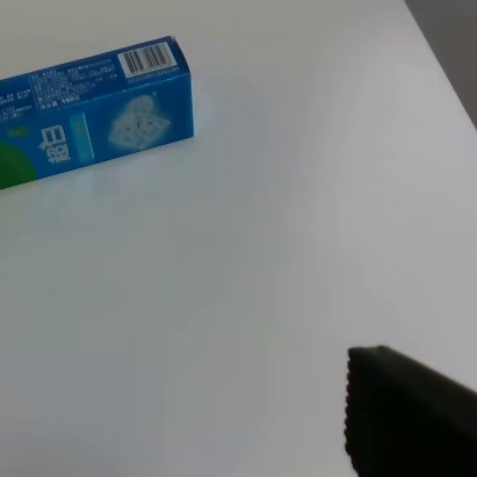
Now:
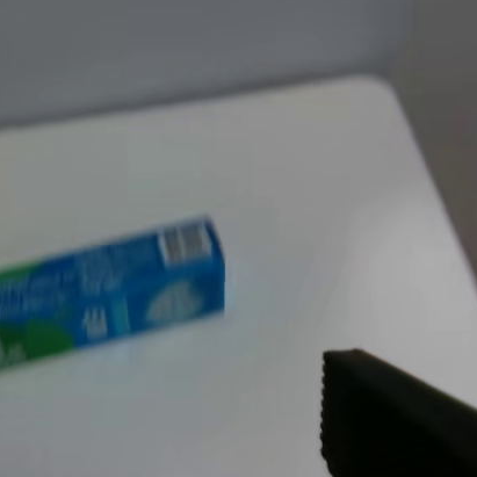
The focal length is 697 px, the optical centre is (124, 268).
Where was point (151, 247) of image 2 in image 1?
[110, 63]
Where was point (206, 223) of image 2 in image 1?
[168, 42]
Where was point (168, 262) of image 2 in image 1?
[129, 76]
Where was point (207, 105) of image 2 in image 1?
out of view
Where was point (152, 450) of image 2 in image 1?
[117, 269]
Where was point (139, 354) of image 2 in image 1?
[103, 182]
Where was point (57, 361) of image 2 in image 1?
[16, 192]
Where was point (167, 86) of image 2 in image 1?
out of view
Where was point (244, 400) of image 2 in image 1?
[212, 220]
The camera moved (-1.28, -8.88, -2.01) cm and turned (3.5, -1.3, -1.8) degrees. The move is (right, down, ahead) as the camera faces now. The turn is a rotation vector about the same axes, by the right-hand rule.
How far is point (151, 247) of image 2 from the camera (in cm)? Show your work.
In image 1: (110, 63)
Lens distortion: small
With the camera's turn undone = (110, 63) rotated by (-3.5, 1.3, 1.8) degrees = (132, 108)
Parallax in y = 108 - 247 = -139 px
Pixels from centre = 108 - 268 = -160 px
Depth = (focal length · move down - pixels from centre · move ahead) / parallax = (697 · (-8.88) - (-160) · (-2.01)) / (-139) = (-6189.36 - 321.6) / (-139) = -6510.96 / (-139) = 46.8 cm
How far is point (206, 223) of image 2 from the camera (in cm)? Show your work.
In image 1: (168, 42)
Lens distortion: small
With the camera's turn undone = (168, 42) rotated by (-3.5, 1.3, 1.8) degrees = (189, 90)
Parallax in y = 90 - 223 = -133 px
Pixels from centre = 90 - 268 = -178 px
Depth = (focal length · move down - pixels from centre · move ahead) / parallax = (697 · (-8.88) - (-178) · (-2.01)) / (-133) = (-6189.36 - 357.78) / (-133) = -6547.14 / (-133) = 49.2 cm
